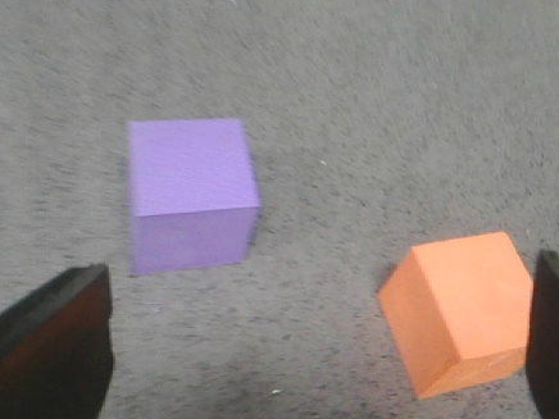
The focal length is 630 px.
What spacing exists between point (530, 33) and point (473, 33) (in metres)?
0.06

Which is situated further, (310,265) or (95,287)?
(310,265)

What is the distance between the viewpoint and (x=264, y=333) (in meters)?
0.35

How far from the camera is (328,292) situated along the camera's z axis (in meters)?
0.37

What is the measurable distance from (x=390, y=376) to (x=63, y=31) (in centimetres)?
32.3

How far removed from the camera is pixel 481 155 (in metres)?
0.46

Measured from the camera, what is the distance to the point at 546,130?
0.49 m

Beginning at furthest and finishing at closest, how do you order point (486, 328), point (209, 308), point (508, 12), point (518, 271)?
point (508, 12) > point (209, 308) > point (518, 271) > point (486, 328)

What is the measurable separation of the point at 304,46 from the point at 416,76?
9.4cm

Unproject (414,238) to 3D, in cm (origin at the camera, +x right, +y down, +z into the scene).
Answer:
(8.8, 1.9, 40.5)

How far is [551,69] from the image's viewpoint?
536mm

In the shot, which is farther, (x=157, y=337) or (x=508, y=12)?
(x=508, y=12)

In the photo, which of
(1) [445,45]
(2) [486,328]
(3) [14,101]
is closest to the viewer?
(2) [486,328]

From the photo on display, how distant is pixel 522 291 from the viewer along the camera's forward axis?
1.059ft

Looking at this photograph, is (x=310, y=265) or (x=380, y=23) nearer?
(x=310, y=265)

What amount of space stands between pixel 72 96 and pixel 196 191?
0.15m

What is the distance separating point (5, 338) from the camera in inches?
3.16

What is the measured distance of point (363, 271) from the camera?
0.39 m

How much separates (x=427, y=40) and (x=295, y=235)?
0.24m

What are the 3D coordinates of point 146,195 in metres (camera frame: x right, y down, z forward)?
(-0.065, -0.007, 0.317)

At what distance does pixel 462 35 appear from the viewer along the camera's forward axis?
0.54 meters

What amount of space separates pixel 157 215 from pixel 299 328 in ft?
0.34

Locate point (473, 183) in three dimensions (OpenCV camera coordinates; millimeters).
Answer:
(139, -18, 442)
